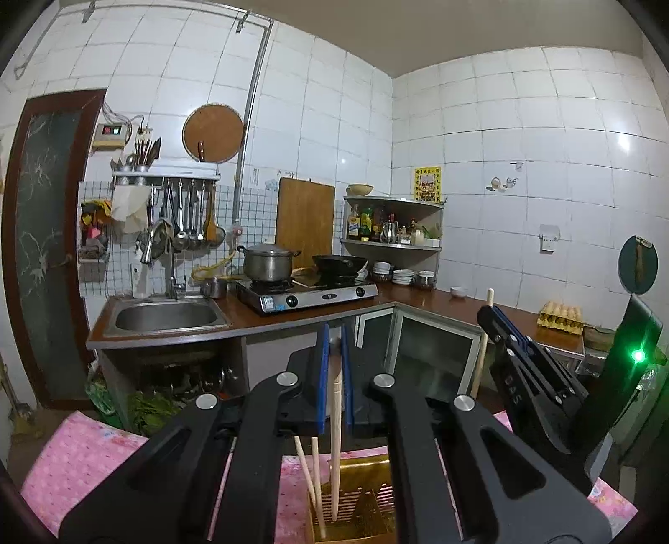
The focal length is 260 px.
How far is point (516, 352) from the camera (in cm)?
13.4
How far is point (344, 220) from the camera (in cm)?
191.0
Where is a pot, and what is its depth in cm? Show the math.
Pixel: (266, 261)
Edges: (267, 281), (269, 244)
Size in pixels = √((269 - 267)² + (281 - 244)²) = 37 px
Real size ≈ 17.7 cm
Depth = focal length × real size / size in pixels = 260 × 17.7 / 37 = 124.4 cm
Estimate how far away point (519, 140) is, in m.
1.273
